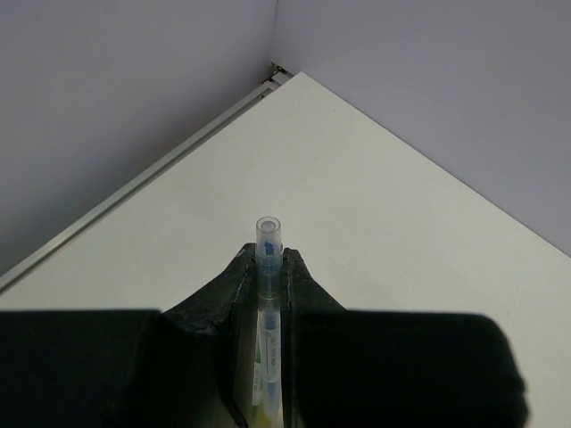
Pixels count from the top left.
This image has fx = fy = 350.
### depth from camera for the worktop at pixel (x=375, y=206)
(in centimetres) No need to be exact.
43

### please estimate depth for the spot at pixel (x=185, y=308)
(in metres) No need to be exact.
0.08

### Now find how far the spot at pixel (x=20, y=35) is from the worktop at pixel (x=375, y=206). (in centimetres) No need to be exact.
37

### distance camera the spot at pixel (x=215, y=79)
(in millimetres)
457

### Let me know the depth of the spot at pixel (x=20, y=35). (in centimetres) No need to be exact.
24

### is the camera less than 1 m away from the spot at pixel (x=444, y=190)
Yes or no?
Yes.

